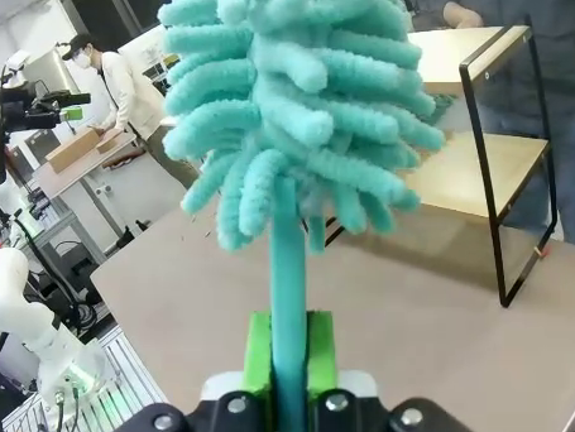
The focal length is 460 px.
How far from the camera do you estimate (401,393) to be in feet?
1.867

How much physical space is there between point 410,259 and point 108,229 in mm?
3060

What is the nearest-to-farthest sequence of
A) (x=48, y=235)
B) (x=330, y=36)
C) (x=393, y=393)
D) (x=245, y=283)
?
(x=330, y=36)
(x=393, y=393)
(x=245, y=283)
(x=48, y=235)

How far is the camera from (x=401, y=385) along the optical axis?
1.901ft

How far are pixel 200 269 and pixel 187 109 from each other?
934 millimetres

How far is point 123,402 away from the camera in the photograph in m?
0.964

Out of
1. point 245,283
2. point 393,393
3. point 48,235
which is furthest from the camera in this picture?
point 48,235

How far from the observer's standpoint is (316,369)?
11.3 centimetres

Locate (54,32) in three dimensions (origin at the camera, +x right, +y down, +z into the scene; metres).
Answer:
(-3.371, -2.679, 5.658)

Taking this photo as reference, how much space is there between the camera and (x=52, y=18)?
558.1 centimetres

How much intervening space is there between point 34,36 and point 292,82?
6.963 meters

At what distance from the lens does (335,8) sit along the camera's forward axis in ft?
0.331

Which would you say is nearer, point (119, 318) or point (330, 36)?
point (330, 36)

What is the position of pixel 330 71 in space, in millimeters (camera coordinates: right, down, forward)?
(10, -34, 103)

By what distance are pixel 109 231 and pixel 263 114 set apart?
11.641 feet

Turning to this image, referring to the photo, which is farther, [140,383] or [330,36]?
[140,383]

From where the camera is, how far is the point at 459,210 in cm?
56.6

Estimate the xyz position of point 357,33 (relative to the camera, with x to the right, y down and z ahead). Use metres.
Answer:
(0.018, -0.046, 0.108)

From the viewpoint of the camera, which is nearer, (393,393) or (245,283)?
(393,393)

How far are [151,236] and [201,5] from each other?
122.0 cm

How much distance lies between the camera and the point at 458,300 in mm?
656

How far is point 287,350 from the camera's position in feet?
0.395

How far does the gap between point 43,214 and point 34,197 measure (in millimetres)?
144
